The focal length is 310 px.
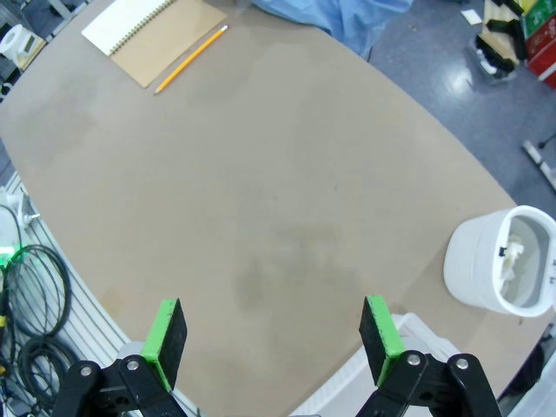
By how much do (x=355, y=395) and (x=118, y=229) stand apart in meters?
0.450

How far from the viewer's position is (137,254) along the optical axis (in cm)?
45.5

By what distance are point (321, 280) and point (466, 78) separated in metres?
1.602

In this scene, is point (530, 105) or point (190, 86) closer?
point (190, 86)

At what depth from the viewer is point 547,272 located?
11.88 inches

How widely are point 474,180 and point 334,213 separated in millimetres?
244

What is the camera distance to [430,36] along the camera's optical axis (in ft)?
4.743

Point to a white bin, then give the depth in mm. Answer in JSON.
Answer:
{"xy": [469, 261], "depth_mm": 346}

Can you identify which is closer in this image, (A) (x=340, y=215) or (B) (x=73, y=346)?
(A) (x=340, y=215)

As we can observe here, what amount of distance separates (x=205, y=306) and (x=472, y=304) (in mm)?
386

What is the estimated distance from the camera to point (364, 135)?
462 millimetres

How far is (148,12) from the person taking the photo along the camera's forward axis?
0.517 m

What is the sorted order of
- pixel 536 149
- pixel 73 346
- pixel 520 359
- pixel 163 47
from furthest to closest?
pixel 536 149 → pixel 73 346 → pixel 163 47 → pixel 520 359

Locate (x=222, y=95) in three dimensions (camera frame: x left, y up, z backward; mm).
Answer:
(91, 197, -484)

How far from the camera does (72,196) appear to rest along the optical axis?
0.476 meters

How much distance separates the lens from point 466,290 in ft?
1.195

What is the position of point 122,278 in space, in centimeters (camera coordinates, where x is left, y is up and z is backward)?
(24.8, -9.8, -45.2)

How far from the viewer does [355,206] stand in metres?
0.448
